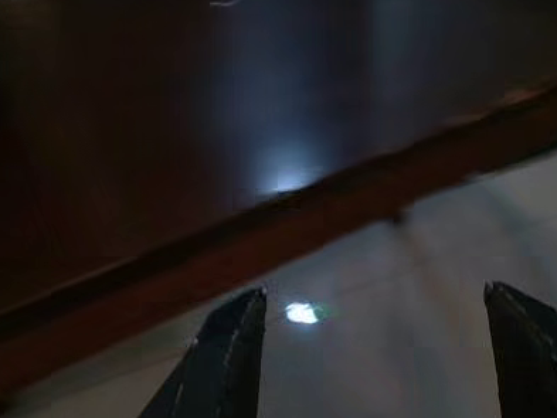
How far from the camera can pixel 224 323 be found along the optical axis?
94mm

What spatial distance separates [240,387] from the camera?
0.083m

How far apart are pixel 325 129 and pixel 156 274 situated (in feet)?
0.501

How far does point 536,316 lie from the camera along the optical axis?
0.301 feet

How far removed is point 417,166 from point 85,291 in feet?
0.713

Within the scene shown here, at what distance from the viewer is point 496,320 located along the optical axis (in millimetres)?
111

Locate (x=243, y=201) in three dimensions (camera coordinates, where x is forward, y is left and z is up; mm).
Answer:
(341, 20, 4)

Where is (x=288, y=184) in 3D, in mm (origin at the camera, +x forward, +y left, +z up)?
(349, -6, 14)

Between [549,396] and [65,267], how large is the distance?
27.8 cm

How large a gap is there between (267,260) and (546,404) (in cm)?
28.3

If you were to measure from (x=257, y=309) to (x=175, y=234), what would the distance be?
22.6cm

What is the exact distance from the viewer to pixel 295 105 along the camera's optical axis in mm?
434

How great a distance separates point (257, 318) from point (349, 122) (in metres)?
0.317

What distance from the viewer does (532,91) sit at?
41.2 cm

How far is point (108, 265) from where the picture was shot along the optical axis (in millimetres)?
308

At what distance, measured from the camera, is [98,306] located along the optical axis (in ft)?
1.031

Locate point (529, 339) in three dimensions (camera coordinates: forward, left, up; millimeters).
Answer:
(85, -38, -20)

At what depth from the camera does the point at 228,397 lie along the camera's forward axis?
0.253ft
